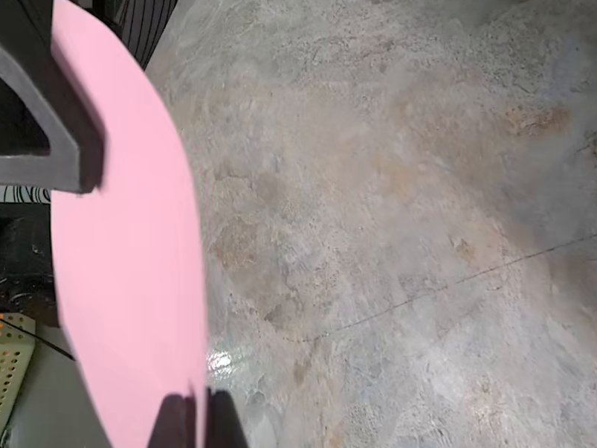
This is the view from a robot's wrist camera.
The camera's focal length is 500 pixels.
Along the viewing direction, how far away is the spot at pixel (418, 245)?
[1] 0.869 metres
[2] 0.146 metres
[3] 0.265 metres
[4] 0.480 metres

3

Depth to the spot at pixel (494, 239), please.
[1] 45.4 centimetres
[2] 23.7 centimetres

2

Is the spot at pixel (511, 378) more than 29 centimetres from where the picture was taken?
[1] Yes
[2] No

2

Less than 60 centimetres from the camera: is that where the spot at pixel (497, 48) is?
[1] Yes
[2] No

1

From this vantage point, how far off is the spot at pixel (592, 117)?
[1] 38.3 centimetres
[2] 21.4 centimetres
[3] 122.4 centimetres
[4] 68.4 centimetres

2

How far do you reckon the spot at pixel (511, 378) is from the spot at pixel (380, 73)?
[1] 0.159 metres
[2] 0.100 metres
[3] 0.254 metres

1

